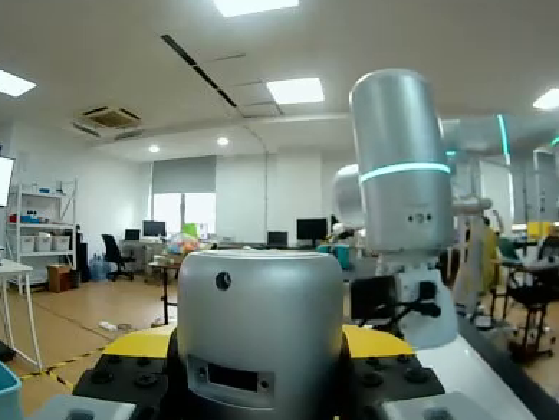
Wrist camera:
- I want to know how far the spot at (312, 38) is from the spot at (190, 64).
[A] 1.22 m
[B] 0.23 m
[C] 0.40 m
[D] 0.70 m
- [A]
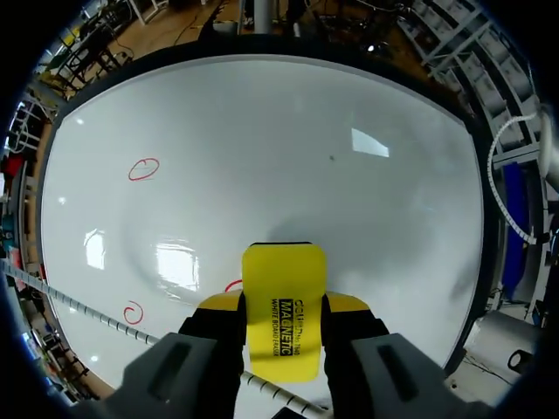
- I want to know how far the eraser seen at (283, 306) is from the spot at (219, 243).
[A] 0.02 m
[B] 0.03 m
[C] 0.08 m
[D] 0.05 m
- [C]
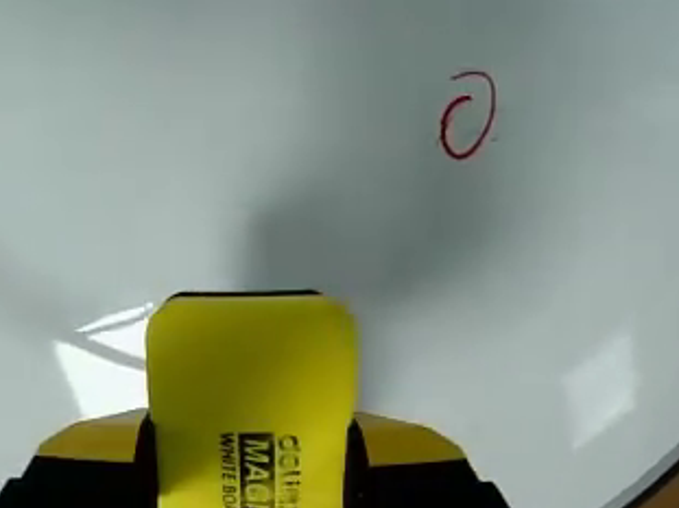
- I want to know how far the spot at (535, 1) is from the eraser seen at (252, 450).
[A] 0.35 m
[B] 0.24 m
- [B]
